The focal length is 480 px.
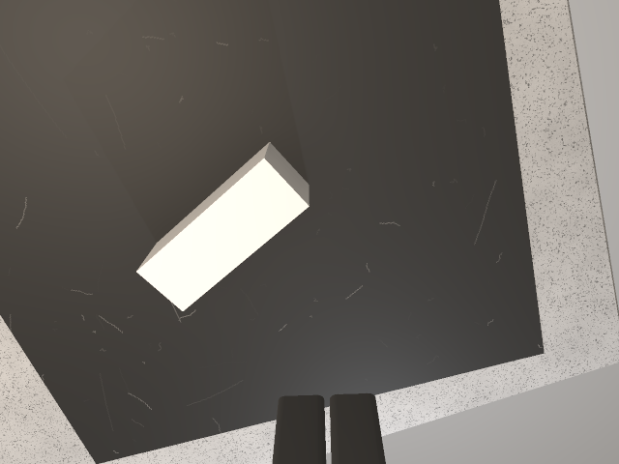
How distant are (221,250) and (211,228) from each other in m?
0.015

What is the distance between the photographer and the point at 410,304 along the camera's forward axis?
34.7 cm

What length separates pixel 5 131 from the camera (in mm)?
299

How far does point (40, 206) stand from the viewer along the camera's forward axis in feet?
1.042

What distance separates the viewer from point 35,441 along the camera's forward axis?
395 mm

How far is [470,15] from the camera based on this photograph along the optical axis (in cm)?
27.4

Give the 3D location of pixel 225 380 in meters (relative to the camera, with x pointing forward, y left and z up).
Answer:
(0.372, 0.064, -0.114)

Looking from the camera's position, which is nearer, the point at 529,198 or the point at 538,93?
the point at 538,93

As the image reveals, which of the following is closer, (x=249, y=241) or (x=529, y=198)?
(x=249, y=241)

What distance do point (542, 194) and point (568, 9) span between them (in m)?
0.113

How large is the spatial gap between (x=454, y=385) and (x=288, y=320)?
0.470ft

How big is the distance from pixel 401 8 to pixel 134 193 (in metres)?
0.199

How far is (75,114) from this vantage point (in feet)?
0.969

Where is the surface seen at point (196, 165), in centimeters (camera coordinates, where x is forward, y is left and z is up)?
(30.8, 7.1, 4.2)

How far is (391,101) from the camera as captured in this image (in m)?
0.293

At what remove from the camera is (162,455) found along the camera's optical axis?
402mm
